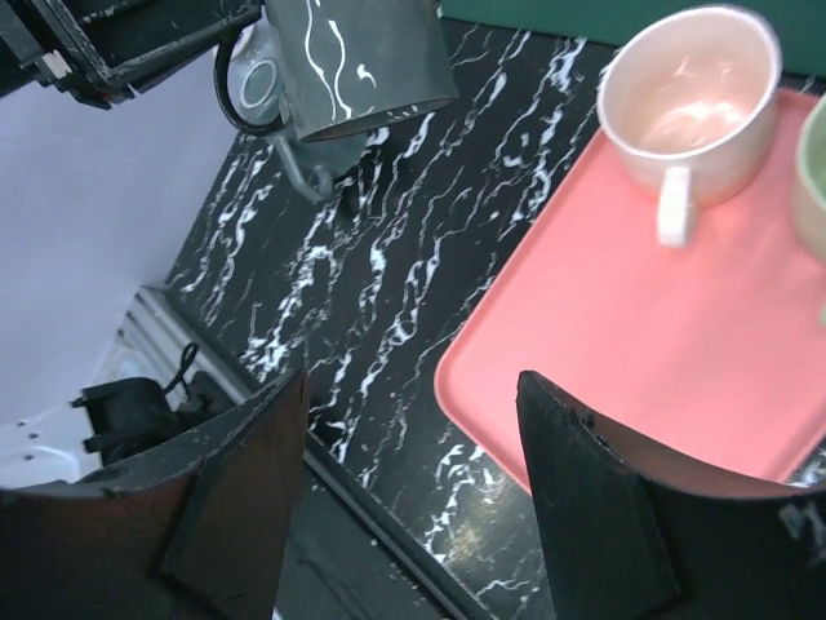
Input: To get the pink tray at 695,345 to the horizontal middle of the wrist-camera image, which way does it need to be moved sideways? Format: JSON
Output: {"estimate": "left"}
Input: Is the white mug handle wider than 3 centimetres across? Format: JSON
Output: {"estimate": false}
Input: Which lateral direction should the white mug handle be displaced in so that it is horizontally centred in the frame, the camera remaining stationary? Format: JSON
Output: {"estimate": "left"}
